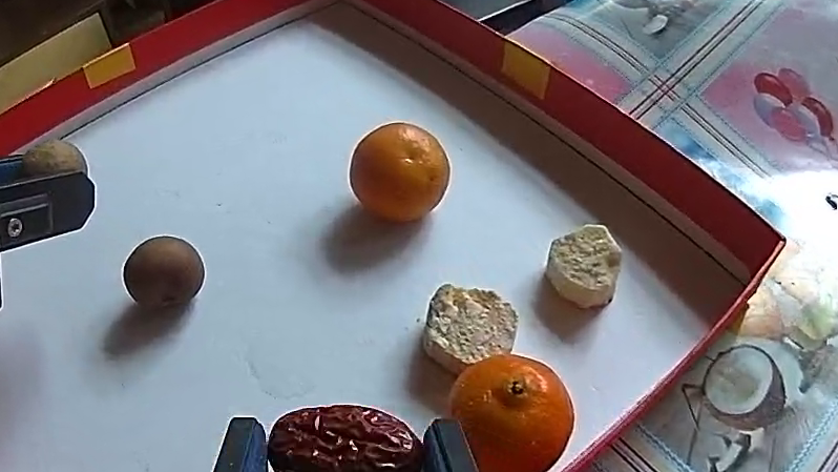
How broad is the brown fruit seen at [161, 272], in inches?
Looks like 1.1 inches.
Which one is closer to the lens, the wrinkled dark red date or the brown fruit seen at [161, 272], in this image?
The nearer one is the wrinkled dark red date.
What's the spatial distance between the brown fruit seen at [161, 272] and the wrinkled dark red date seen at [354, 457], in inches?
It's about 4.4 inches.
